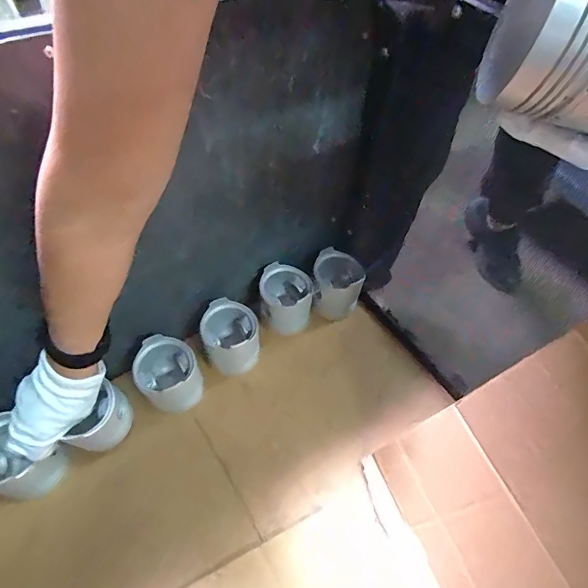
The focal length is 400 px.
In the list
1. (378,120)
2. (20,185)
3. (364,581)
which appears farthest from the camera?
(378,120)

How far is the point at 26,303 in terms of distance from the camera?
0.446 meters

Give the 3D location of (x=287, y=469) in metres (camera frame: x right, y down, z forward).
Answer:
(-0.009, 0.242, 0.558)

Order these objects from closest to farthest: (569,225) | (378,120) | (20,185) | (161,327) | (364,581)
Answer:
(20,185) < (364,581) < (378,120) < (161,327) < (569,225)

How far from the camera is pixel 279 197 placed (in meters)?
0.556

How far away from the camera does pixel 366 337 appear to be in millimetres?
683

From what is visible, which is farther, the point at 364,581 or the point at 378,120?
the point at 378,120

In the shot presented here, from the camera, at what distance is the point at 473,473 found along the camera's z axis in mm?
452

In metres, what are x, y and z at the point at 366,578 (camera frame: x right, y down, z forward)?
(0.087, 0.341, 0.486)

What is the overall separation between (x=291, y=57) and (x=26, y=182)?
0.936ft

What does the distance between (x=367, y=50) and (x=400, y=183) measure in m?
0.245

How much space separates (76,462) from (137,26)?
558 mm

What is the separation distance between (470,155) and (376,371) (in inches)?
27.69

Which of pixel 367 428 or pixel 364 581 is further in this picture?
pixel 367 428

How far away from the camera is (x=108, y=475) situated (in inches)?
21.53

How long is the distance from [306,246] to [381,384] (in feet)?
0.818

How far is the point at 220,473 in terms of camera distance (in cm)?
54.5

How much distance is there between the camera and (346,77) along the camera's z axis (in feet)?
1.567

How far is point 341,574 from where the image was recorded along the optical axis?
1.604 feet

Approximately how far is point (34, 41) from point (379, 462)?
56.4 cm

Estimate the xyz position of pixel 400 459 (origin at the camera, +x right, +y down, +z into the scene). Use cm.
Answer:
(13.7, 21.2, 52.0)

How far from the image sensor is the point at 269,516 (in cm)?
51.9

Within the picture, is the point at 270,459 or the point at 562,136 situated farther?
the point at 270,459
